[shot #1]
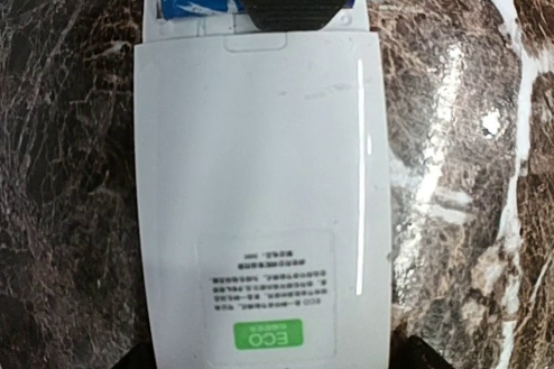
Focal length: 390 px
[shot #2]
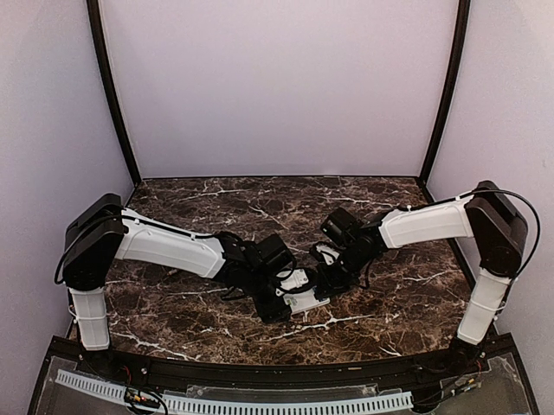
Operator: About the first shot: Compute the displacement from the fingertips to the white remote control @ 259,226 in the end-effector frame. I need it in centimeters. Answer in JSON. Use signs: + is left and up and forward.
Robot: {"left_cm": 0.5, "up_cm": 4.3, "forward_cm": 0.2}
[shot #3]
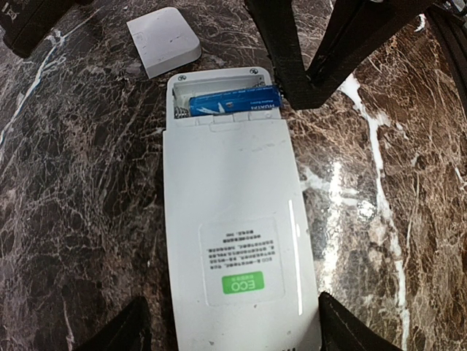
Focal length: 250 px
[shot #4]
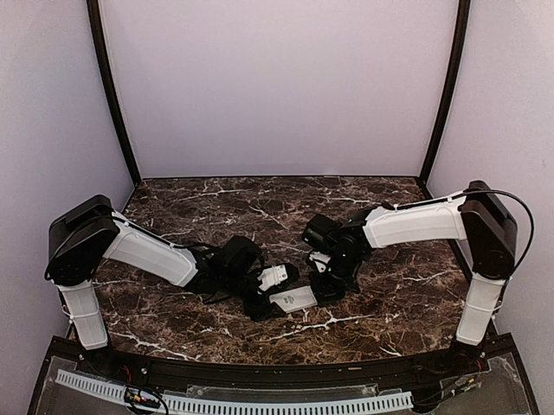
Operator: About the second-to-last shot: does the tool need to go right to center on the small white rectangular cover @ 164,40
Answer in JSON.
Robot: {"answer": false}
